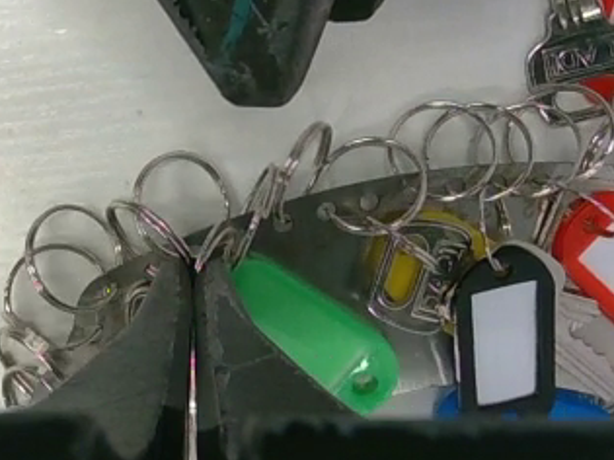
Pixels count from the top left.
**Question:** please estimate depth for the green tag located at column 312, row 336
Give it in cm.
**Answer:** 16.6 cm

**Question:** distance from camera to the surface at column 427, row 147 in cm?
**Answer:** 17.3 cm

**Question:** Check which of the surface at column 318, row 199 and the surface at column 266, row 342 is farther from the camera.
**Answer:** the surface at column 318, row 199

